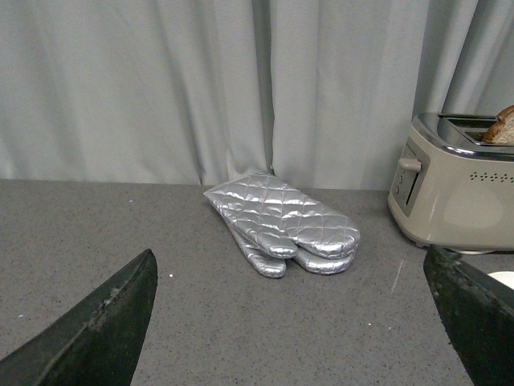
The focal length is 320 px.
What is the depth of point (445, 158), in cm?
44.2
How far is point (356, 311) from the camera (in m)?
0.42
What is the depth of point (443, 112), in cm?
59.5
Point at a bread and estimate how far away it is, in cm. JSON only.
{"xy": [500, 133], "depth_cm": 45.9}
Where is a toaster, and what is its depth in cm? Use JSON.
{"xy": [450, 199], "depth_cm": 46.4}
